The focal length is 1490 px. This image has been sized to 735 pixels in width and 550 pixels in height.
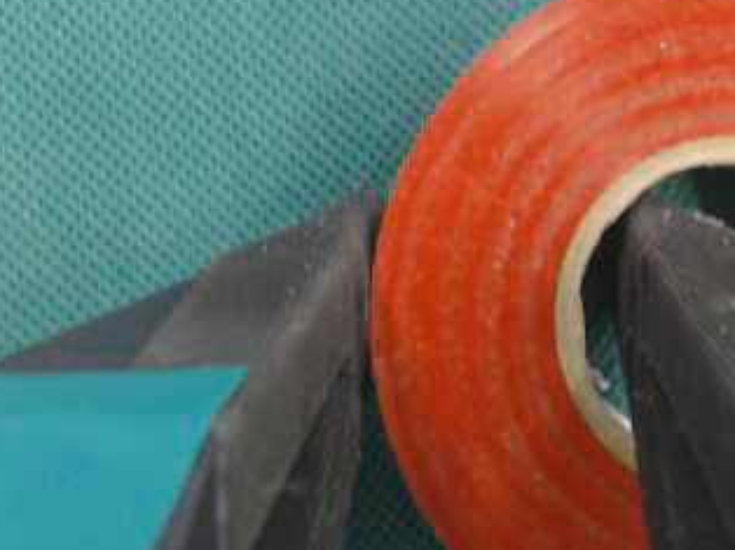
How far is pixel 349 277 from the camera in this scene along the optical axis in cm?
14.0

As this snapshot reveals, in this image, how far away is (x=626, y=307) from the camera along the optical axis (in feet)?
0.47

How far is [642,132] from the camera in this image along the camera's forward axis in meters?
0.14

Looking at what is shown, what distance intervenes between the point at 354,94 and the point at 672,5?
0.04 meters

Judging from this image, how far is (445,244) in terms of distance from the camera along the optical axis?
144mm

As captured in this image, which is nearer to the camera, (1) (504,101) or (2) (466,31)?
(1) (504,101)

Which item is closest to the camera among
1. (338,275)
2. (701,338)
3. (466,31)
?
(701,338)

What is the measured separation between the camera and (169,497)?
83mm

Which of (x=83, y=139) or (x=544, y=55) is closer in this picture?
(x=544, y=55)

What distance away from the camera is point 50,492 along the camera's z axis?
0.273 ft

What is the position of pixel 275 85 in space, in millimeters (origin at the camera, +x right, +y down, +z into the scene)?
(-10, -21, 170)

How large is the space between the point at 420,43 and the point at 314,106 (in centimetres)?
1.4

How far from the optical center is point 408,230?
0.474 feet

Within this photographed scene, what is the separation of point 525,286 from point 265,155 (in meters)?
0.04

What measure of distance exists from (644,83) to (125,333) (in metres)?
0.06

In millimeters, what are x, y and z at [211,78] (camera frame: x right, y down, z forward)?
(-17, -22, 170)

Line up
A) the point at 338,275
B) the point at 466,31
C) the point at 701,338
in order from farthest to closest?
the point at 466,31 → the point at 338,275 → the point at 701,338

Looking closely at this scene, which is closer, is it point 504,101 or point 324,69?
point 504,101

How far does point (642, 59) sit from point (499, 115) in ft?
0.05

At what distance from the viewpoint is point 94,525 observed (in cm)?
8.0

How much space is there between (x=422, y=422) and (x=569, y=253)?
2.2 centimetres

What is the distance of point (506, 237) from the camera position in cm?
14.3

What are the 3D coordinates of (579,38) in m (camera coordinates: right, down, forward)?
(0.020, -0.022, 0.142)
